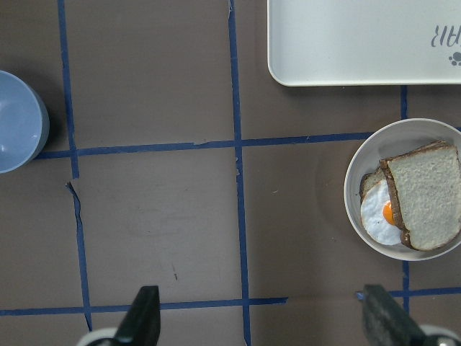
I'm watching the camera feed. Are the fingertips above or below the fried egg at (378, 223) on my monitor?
below
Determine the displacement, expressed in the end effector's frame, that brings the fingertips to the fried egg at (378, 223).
7.5 inches right, 1.9 inches down and 12.2 inches forward
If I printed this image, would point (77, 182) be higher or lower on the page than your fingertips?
higher
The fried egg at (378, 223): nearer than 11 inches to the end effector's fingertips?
no
